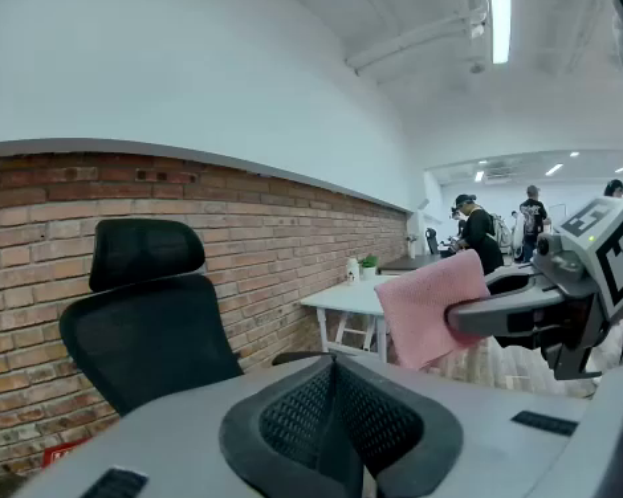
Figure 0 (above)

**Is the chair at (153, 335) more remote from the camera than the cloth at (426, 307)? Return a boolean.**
True

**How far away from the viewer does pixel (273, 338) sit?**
Approx. 99.5 cm.

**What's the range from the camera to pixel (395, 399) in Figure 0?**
Approx. 5.9 cm.

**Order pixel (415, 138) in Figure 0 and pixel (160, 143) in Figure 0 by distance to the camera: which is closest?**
Pixel (160, 143) in Figure 0.

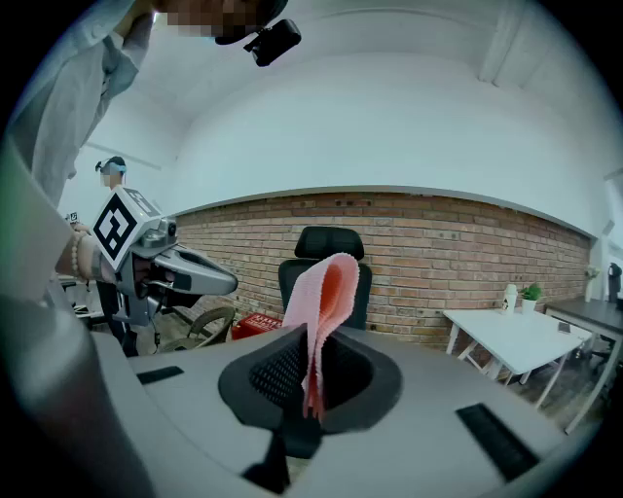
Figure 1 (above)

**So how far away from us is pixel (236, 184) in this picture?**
Approx. 104.1 cm.

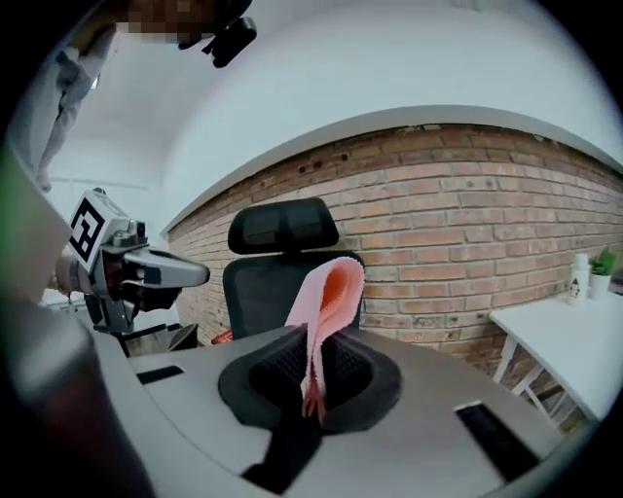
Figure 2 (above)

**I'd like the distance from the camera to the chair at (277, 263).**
Approx. 54.9 cm.

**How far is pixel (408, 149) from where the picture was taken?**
Approx. 43.6 cm.

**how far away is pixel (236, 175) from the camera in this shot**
Approx. 69.0 cm.

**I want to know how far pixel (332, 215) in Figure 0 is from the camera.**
Approx. 149.0 cm.

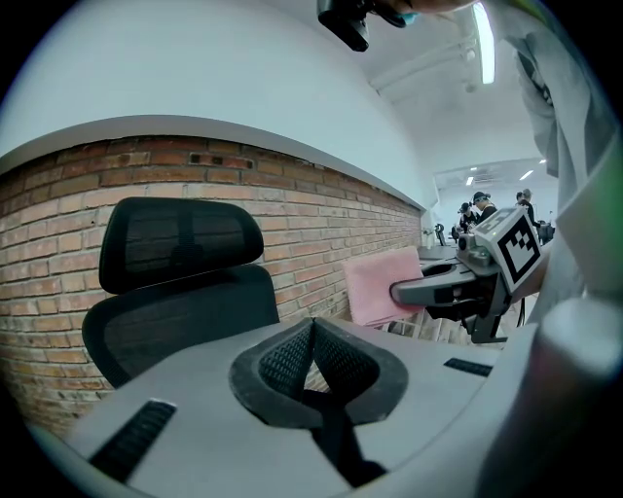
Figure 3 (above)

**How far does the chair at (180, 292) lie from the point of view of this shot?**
Approx. 28.1 cm.

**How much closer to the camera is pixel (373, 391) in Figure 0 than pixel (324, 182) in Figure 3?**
69.9 cm.

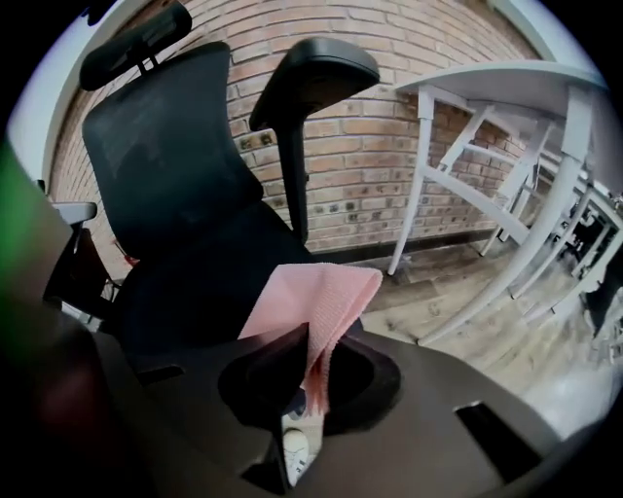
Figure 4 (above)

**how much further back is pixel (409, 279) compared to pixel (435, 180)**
Approx. 35.6 cm.

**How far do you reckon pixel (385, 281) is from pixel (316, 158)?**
Approx. 62.8 cm.

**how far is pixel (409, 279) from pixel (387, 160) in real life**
Approx. 56.2 cm.

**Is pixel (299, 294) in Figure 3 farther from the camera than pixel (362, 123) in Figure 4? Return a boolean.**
True

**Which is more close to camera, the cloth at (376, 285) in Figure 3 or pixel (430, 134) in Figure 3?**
The cloth at (376, 285) in Figure 3.

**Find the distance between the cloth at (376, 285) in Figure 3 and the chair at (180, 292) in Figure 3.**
Approx. 42.6 cm.

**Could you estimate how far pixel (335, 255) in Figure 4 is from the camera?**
Approx. 76.0 cm.

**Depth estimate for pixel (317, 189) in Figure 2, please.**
Approx. 60.3 cm.

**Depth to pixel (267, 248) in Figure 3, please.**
Approx. 55.4 cm.

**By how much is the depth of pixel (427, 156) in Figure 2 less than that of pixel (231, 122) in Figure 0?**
31.7 cm.

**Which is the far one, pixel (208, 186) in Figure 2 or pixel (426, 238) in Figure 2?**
Pixel (208, 186) in Figure 2.

